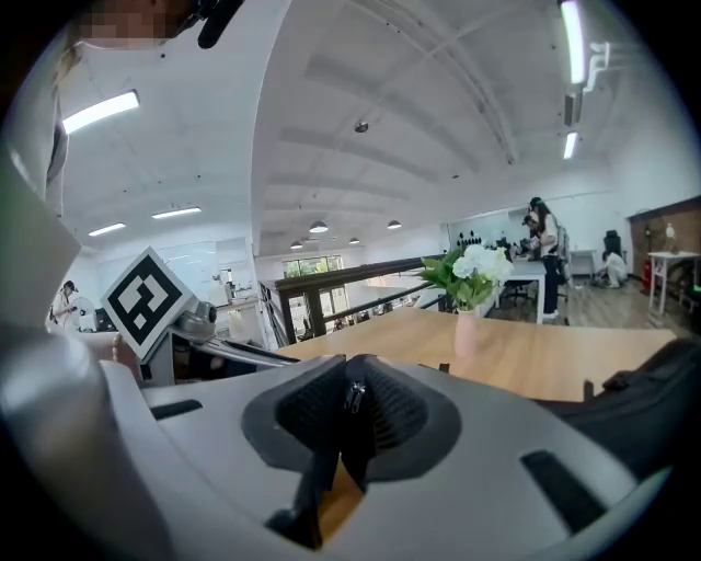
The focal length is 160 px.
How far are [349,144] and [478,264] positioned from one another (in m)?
3.96

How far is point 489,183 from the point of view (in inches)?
150.38

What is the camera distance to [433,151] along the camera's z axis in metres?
3.33

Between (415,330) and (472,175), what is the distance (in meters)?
6.13

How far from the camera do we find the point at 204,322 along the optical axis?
0.13 meters

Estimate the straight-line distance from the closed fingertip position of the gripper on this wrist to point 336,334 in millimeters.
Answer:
608

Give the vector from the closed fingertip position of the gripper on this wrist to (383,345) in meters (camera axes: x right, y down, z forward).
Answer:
(0.112, 0.179, 0.413)

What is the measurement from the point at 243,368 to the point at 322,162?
4484mm

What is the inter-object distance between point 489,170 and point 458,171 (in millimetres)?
978

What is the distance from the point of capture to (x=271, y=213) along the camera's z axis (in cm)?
484.1

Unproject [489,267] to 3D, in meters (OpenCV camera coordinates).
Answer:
(0.273, -0.016, 0.275)

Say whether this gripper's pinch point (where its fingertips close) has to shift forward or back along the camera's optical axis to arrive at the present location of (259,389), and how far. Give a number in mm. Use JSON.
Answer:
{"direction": "back", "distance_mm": 50}

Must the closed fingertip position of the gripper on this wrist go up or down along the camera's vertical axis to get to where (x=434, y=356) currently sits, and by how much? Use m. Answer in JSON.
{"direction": "down", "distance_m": 0.169}

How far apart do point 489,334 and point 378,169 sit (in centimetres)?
484.1

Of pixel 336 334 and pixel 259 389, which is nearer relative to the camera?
pixel 259 389

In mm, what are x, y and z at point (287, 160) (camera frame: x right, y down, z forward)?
(-1491, -2658, 3208)

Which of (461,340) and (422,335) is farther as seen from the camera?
(422,335)

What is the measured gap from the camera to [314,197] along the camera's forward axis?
16.098ft

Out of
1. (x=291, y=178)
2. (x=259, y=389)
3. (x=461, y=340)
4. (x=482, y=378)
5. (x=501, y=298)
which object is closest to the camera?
(x=259, y=389)

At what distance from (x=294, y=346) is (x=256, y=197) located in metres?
2.19

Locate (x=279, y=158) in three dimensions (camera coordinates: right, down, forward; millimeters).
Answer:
(-1629, -2647, 3081)

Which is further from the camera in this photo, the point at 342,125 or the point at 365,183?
the point at 365,183

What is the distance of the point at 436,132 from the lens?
103.49 inches

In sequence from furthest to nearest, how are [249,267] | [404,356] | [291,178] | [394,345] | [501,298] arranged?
[249,267], [291,178], [501,298], [394,345], [404,356]

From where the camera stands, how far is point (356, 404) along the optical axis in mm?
138

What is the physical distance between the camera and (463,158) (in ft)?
11.34

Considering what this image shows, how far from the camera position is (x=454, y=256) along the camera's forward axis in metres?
0.35
